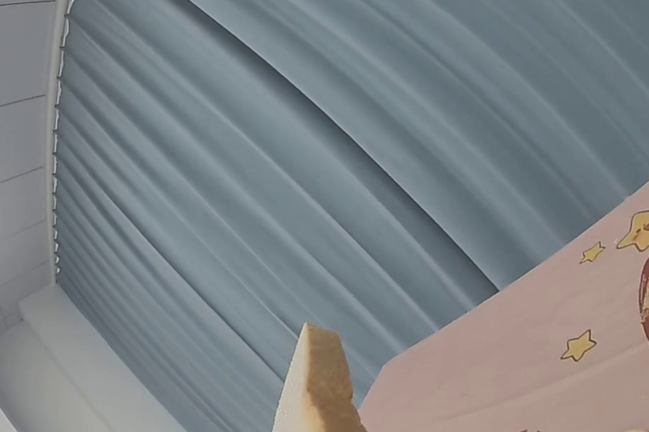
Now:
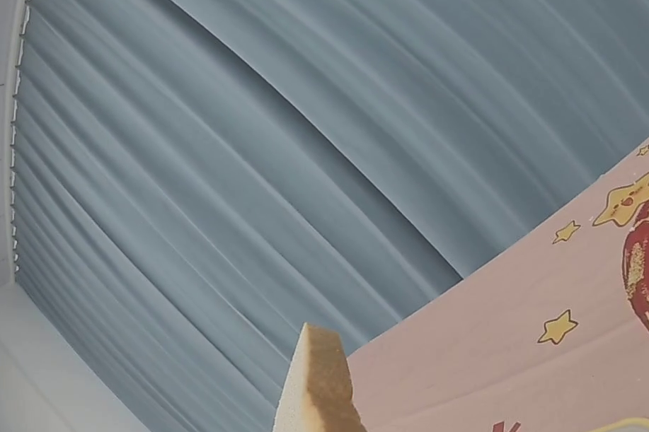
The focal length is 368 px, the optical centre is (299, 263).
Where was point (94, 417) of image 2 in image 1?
[130, 415]
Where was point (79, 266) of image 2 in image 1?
[120, 269]
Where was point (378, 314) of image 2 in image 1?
[414, 322]
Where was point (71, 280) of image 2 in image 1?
[111, 282]
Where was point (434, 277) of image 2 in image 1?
[470, 288]
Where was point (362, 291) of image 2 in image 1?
[397, 298]
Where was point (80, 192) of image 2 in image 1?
[121, 199]
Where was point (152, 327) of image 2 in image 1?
[190, 329]
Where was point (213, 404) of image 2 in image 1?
[248, 404]
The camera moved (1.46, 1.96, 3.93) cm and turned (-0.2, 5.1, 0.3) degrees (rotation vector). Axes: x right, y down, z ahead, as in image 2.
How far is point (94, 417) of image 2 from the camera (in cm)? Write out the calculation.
Match in image 1: (130, 415)
Lens distortion: too large to triangulate
Estimated depth ≈ 286.8 cm
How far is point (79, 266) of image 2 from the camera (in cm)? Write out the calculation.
Match in image 1: (120, 269)
Lens distortion: too large to triangulate
Estimated depth ≈ 216.9 cm
